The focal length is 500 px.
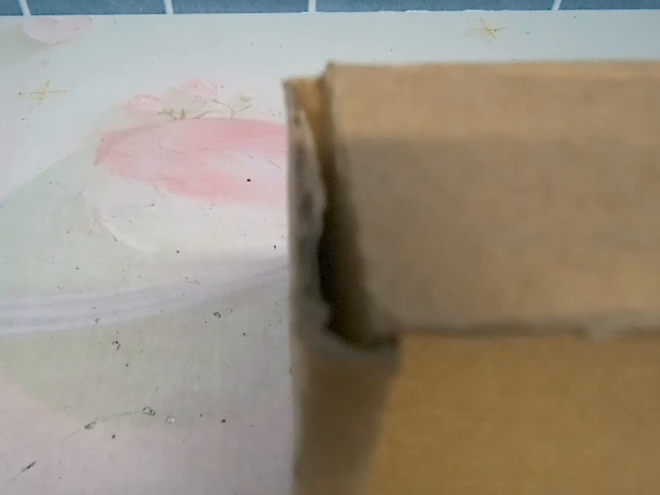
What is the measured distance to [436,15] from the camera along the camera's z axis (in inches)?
17.36

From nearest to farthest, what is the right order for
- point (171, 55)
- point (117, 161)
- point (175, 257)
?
point (175, 257)
point (117, 161)
point (171, 55)

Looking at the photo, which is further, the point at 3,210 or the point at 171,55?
the point at 171,55

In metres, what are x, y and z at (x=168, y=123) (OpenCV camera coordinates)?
(-0.102, -0.070, 0.310)

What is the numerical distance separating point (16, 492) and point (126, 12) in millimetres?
408

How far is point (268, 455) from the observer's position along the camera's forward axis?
169 millimetres

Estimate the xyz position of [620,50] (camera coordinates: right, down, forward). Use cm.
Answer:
(21.6, -13.5, 40.9)

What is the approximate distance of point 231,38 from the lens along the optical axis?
39.6 cm

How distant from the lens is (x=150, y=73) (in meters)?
0.352

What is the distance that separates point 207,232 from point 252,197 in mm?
33

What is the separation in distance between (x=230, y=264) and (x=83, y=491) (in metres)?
0.108

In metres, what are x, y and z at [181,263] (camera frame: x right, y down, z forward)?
(-0.071, 0.008, 0.230)

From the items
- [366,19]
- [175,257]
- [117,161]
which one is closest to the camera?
[175,257]

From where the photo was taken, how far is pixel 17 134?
0.295m

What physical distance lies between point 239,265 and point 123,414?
0.082 meters

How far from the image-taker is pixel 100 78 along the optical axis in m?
0.345

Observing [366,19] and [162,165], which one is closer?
[162,165]

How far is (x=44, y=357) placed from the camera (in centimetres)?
19.1

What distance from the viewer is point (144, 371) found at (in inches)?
7.46

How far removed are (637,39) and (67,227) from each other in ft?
1.415

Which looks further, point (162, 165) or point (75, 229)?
point (162, 165)

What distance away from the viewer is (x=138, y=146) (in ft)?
0.960

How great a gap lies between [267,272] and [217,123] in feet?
0.408
